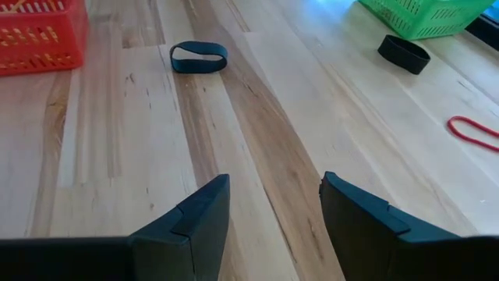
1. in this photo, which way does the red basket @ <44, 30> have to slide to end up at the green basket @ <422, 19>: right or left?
right
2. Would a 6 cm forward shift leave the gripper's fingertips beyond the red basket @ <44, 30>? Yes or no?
no
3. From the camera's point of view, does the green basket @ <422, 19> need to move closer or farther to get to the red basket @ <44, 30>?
closer
